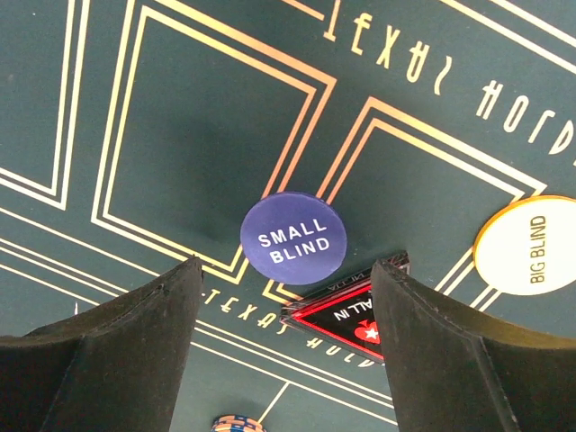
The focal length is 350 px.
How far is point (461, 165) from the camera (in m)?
0.14
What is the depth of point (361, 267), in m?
0.17
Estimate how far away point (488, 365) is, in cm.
6.2
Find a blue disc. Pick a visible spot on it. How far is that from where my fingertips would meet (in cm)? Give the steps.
Where the fingertips would meet: pixel (284, 266), depth ≈ 14.9 cm
Blue disc: pixel (292, 234), depth ≈ 15.8 cm
Forward = object depth - fingertip depth = 15.8 - 14.9 = 0.9 cm
Right of the fingertips ≈ 0.3 cm
Down from the fingertips ≈ -1.3 cm
Distance = √(forward² + right² + down²) = √(0.9² + 0.3² + (-1.3)²) = 1.6 cm
